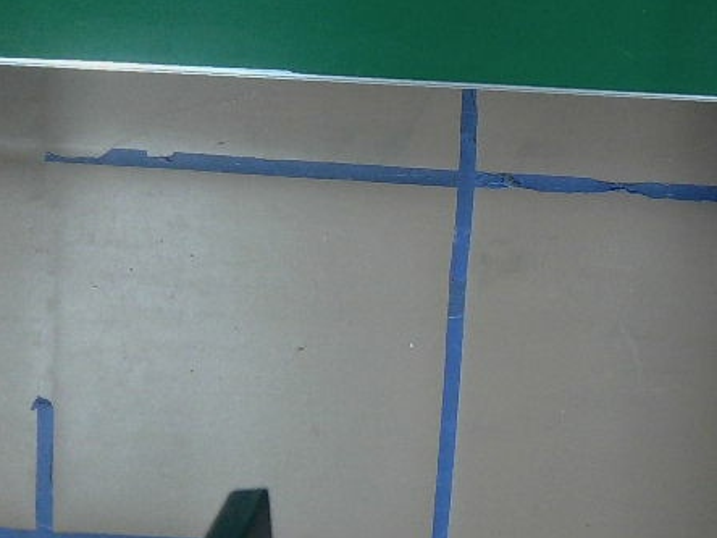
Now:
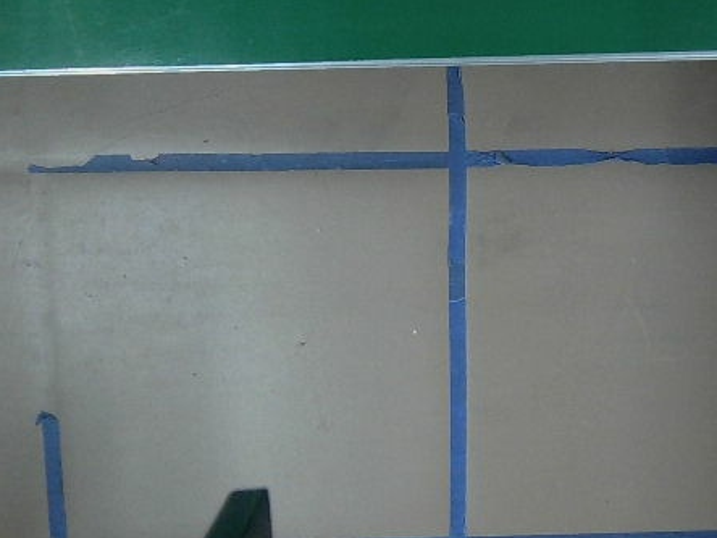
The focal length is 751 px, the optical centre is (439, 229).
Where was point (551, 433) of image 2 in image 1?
[538, 455]
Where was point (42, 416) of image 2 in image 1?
[38, 401]
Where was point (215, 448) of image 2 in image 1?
[206, 445]
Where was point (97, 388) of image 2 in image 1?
[95, 378]
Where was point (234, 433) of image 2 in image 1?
[226, 432]
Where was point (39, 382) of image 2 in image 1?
[38, 367]
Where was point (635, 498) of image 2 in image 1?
[616, 524]
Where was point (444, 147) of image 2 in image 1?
[454, 166]
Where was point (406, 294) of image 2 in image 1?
[406, 308]
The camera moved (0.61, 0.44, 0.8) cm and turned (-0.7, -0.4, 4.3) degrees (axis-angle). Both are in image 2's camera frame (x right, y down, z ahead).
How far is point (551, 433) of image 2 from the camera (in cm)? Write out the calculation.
Match in image 1: (538, 455)
Lens distortion: small
With the camera's turn undone = (538, 455) rotated by (0.7, 0.4, -4.3) degrees = (559, 437)
Parallax in x = 559 - 551 = 8 px, too small to triangulate
Depth ~ 46.8 cm
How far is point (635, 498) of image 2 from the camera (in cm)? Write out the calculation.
Match in image 1: (616, 524)
Lens distortion: small
With the camera's turn undone = (616, 524) rotated by (0.7, 0.4, -4.3) degrees = (642, 500)
Parallax in x = 642 - 635 = 7 px, too small to triangulate
Depth ~ 47.5 cm
